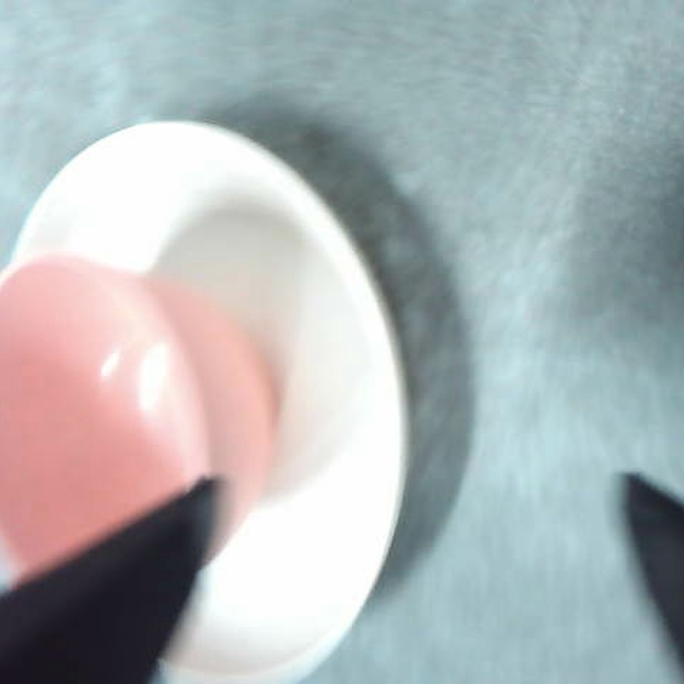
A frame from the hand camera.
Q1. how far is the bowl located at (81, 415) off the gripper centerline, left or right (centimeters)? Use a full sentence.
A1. The TCP must translate sideways to align with the bowl located at (81, 415), by 13.1 centimeters left.

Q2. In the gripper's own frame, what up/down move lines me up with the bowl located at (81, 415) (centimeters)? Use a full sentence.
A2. The gripper's vertical error to the bowl located at (81, 415), expressed in its own frame, is 4.4 centimeters down.

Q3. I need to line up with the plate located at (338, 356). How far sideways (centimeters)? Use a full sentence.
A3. The lateral shift required before the jaws line up with the plate located at (338, 356) is 2.7 centimeters left.

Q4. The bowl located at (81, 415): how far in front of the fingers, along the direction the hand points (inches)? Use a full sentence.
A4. To be level with the bowl located at (81, 415), the gripper must still advance 4.6 inches.

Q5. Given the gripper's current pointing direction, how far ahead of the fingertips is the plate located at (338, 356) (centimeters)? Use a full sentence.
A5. In the pointing direction, the distance still to close between the jaws and the plate located at (338, 356) is 8.6 centimeters.

